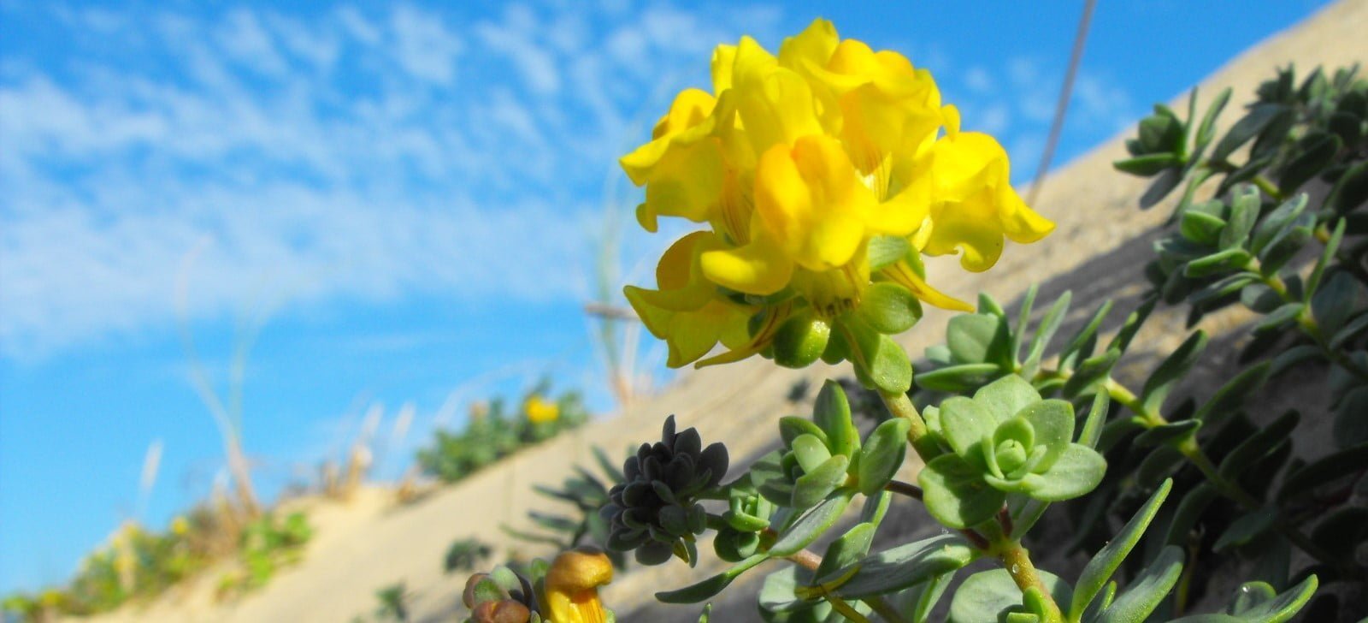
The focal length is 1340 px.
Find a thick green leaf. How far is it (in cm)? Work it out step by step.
Location: (906, 566)
Opposite edges: (834, 590), (971, 547)
Span in the image = √((971 − 834)² + (590 − 547)²) = 144 px
True span ≈ 1.8 cm
Distance = focal length × true span / span in the image = 1340 × 1.8 / 144 = 16.8 cm
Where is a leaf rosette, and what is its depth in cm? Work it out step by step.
Location: (1005, 453)
Opposite edges: (918, 477), (1073, 436)
Span in the image = √((1073 − 918)² + (477 − 436)²) = 160 px
True span ≈ 2.0 cm
Distance = focal length × true span / span in the image = 1340 × 2.0 / 160 = 16.8 cm
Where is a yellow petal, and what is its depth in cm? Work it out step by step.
Location: (813, 202)
Opposite edges: (783, 145), (839, 264)
Span in the image = √((839 − 783)² + (264 − 145)²) = 132 px
True span ≈ 1.6 cm
Distance = focal length × true span / span in the image = 1340 × 1.6 / 132 = 16.2 cm
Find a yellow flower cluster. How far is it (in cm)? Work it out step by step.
Location: (810, 192)
Opposite edges: (629, 287), (991, 139)
Span in the image = √((991 − 629)² + (287 − 139)²) = 391 px
True span ≈ 5.0 cm
Distance = focal length × true span / span in the image = 1340 × 5.0 / 391 = 17.1 cm
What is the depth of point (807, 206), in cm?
16.1
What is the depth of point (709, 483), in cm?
18.2
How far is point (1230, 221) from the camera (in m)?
0.246
